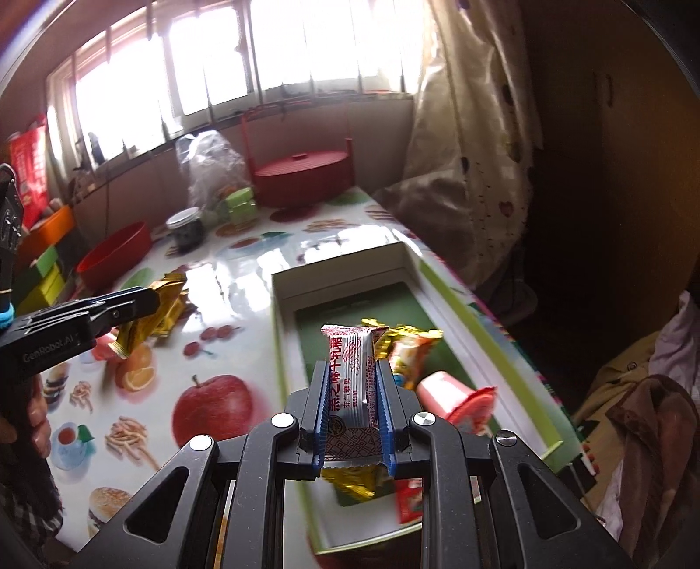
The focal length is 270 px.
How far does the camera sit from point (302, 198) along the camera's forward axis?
0.501 meters

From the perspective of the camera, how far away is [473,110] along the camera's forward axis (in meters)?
0.484

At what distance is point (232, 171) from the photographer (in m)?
0.489

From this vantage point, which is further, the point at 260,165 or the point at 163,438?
the point at 260,165

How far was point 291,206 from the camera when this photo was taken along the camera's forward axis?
510 mm

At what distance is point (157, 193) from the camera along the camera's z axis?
0.573 m

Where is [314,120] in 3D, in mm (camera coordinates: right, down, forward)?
(-92, -474, 603)

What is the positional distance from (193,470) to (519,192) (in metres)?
0.717

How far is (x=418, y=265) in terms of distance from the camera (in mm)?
261

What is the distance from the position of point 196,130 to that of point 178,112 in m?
0.116

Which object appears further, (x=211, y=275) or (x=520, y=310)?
(x=520, y=310)

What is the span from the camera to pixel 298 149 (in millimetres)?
630

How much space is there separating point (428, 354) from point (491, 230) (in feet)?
1.641

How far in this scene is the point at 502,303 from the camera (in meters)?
0.648

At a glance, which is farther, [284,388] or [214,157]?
[214,157]

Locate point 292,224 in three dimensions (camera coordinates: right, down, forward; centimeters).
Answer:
(-9.6, -12.5, 43.9)

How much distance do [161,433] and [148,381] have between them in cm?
7.1

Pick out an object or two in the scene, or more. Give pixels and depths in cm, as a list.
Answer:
- pink jelly cup [450, 394]: 14.7 cm
- white-and-red candy bar [352, 376]: 11.1 cm
